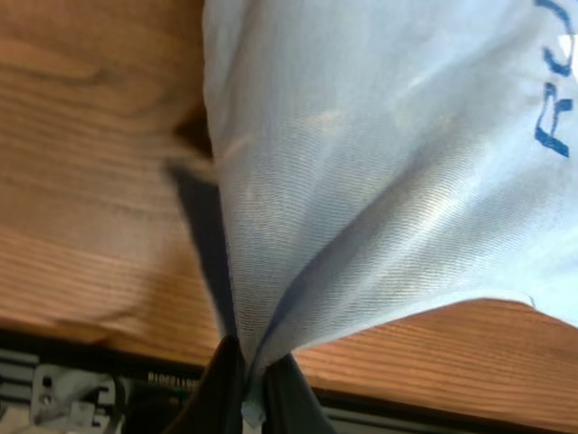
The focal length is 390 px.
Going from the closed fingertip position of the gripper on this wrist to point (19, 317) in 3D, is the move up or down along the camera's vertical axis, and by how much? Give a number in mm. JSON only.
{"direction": "down", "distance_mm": 40}

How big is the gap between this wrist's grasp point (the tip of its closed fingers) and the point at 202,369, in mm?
244

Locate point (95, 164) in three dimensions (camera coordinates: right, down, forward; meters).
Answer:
(-0.118, -0.032, 0.229)

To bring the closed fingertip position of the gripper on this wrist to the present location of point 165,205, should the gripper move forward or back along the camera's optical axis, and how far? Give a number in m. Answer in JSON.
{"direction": "forward", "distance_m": 0.152}

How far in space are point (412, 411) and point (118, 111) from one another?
13.54 inches

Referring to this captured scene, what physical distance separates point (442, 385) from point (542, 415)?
0.12 m

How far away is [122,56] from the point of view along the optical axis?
0.675 feet

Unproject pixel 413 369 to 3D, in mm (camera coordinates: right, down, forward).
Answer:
(106, 130, 343)

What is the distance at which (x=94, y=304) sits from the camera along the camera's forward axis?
0.27m

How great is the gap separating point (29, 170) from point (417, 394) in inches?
14.03

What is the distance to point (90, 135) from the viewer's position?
0.726 ft

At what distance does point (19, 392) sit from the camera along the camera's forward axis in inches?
10.64

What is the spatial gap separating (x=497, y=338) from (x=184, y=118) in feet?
1.00

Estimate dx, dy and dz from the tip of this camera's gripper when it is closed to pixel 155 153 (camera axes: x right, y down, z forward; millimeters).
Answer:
(-72, -72, 137)

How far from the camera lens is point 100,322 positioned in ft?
0.92

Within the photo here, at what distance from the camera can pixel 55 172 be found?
0.747ft

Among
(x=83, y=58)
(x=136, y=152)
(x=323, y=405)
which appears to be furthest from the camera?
(x=323, y=405)

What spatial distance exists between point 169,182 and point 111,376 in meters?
0.15

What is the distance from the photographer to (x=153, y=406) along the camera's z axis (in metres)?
0.27

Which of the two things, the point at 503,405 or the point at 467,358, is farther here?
the point at 503,405

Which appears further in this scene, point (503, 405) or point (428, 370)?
point (503, 405)

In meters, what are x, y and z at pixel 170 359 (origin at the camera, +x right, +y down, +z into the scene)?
(-0.095, 0.114, 0.304)

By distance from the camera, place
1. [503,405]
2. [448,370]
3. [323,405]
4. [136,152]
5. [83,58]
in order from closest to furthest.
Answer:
[83,58], [136,152], [323,405], [448,370], [503,405]

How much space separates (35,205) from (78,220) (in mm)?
27

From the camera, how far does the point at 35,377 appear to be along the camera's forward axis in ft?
0.87

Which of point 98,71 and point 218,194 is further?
point 218,194

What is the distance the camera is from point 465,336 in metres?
0.33
